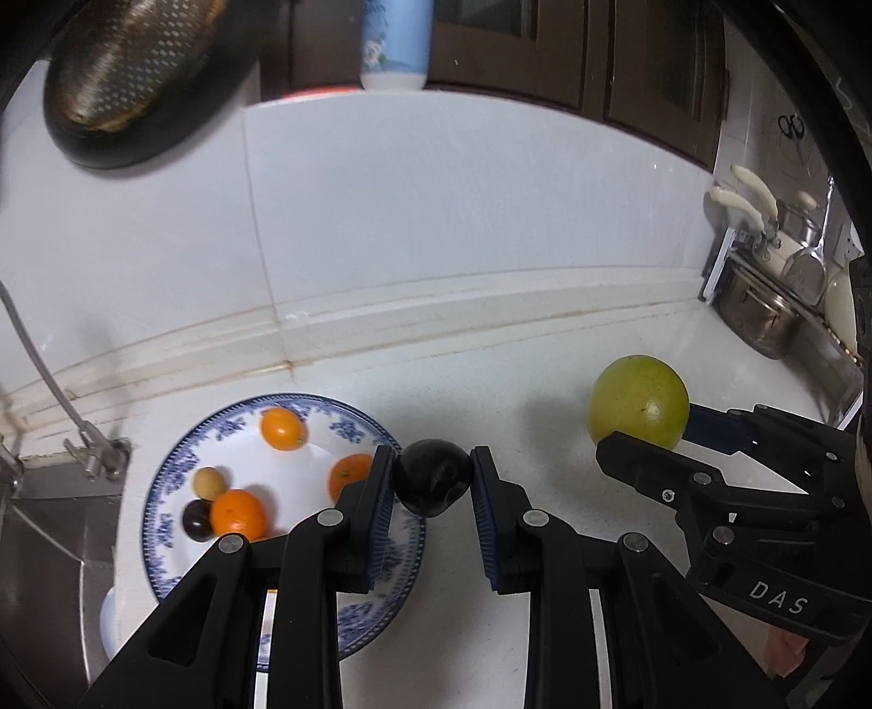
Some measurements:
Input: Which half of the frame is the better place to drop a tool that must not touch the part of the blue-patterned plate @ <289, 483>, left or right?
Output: Right.
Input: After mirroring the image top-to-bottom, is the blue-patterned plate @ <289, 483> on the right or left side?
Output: Left.
